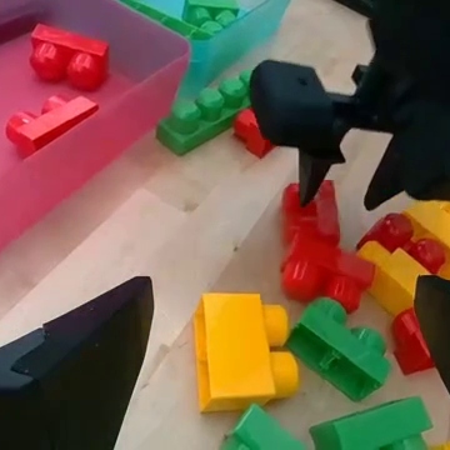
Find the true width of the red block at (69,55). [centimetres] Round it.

approx. 4 centimetres

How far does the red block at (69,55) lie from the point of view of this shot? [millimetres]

approx. 369 millimetres

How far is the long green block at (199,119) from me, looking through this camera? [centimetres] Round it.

approx. 36 centimetres

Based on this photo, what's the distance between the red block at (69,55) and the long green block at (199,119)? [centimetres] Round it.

approx. 14 centimetres

